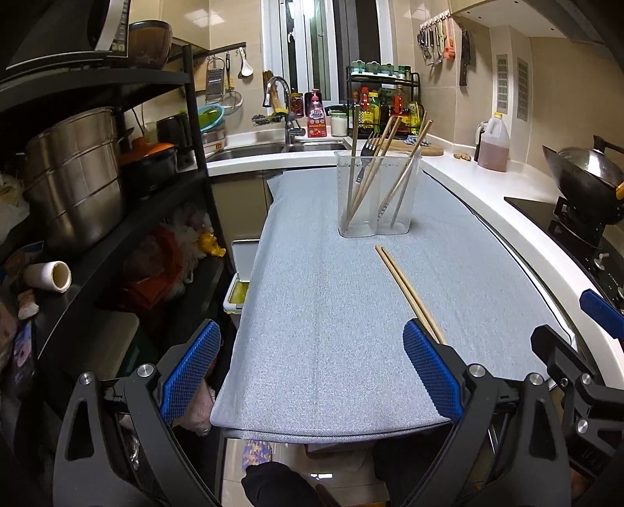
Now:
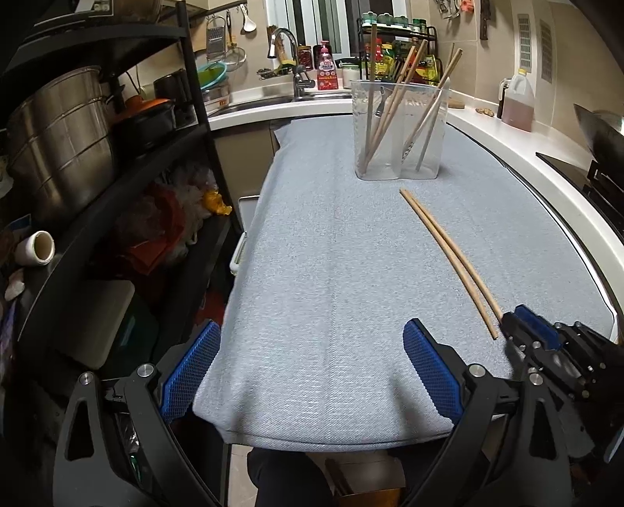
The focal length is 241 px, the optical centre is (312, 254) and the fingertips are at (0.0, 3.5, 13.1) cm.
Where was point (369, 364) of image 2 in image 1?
[345, 381]
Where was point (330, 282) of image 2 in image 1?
[316, 323]
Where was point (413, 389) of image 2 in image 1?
[378, 399]
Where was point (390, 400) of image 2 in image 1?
[360, 405]
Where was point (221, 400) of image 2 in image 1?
[237, 409]
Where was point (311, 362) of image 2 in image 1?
[303, 380]
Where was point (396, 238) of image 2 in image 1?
[368, 289]
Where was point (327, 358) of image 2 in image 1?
[315, 378]
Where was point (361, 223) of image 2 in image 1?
[341, 277]
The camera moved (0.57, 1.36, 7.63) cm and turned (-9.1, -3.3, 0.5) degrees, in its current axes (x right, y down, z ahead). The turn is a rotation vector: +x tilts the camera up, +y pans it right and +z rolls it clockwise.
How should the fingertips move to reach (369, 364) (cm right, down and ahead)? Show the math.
In image 1: (345, 381)
Lens distortion: too large to triangulate
Depth by eye ≈ 15.8 cm
Right of the camera ≈ 4.1 cm
Down from the camera ≈ 8.0 cm
Offset = (right, down, depth) − fingertips = (4.1, 8.0, 15.8) − (0.0, 3.5, 13.1) = (4.1, 4.5, 2.7) cm
Between the fingers? no
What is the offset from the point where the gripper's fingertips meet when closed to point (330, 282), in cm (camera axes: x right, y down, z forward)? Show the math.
In image 1: (316, 323)
Lens distortion: small
With the camera's turn undone = (316, 323) rotated by (9.1, 3.3, -0.5) degrees = (330, 283)
Shift in y = 283 − 282 = 1 px, too small to triangulate
Depth by eye ≈ 21.8 cm
Right of the camera = (x − centre x) × depth / focal length = (330 − 312) × 21.8 / 241 = 1.6 cm
Down from the camera = (y − centre y) × depth / focal length = (282 − 254) × 21.8 / 241 = 2.5 cm
Offset = (right, down, depth) − fingertips = (1.6, 2.5, 21.8) − (0.0, 3.5, 13.1) = (1.6, -1.0, 8.7) cm
Between the fingers? no
